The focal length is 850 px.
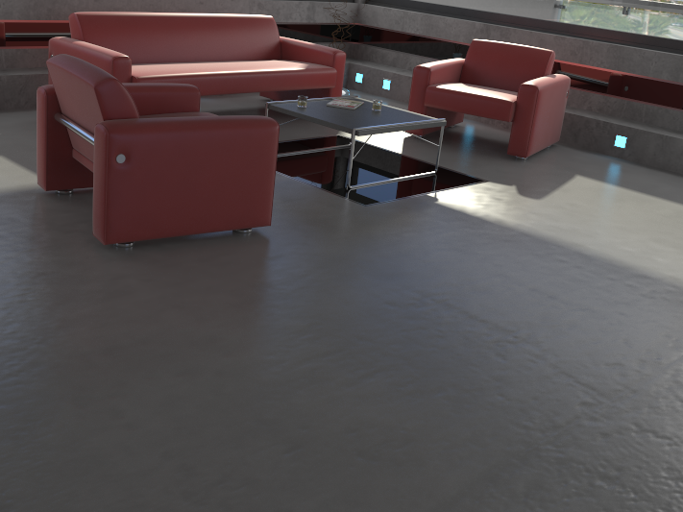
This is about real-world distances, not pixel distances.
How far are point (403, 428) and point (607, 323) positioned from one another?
160 centimetres

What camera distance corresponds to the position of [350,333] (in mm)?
3812

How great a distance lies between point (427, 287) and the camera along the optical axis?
4.44m

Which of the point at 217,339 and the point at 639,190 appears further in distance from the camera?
the point at 639,190

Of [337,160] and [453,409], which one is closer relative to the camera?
[453,409]

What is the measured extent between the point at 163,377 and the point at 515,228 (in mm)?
3015

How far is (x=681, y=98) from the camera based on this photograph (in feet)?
25.9

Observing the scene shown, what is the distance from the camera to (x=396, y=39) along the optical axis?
10.0m

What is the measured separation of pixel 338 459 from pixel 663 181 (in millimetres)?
5342

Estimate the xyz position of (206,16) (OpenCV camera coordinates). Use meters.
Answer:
(-1.28, -2.25, 7.88)

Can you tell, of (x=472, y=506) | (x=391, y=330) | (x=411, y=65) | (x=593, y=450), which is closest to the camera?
(x=472, y=506)

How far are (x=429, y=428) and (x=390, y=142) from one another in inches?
186

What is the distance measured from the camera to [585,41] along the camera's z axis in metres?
8.43

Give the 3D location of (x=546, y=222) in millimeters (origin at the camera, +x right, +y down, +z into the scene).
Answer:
(1365, -228, 5782)

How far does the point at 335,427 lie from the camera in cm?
307

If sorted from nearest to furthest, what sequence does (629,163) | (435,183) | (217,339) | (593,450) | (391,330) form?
(593,450)
(217,339)
(391,330)
(435,183)
(629,163)

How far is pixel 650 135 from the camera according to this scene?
25.5ft

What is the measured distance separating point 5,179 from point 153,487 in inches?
133

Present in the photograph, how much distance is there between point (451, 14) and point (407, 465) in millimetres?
7559

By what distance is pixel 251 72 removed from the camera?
7288 millimetres

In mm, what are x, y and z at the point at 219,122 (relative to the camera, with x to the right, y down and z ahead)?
(-657, -719, 4534)

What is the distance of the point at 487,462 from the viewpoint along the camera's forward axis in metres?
2.99

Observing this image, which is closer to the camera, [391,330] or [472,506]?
[472,506]
